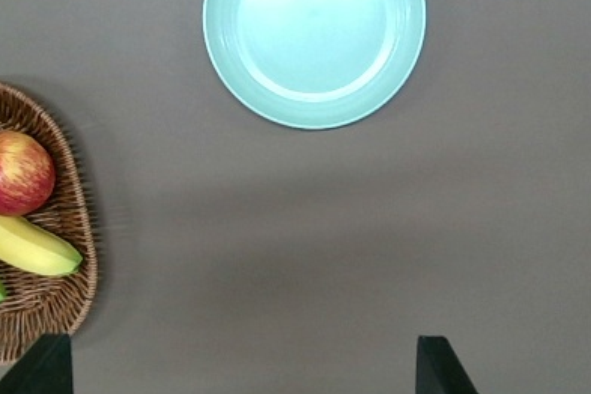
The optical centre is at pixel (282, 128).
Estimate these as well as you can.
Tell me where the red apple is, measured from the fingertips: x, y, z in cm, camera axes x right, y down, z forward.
(-22.3, -2.3, 32.2)
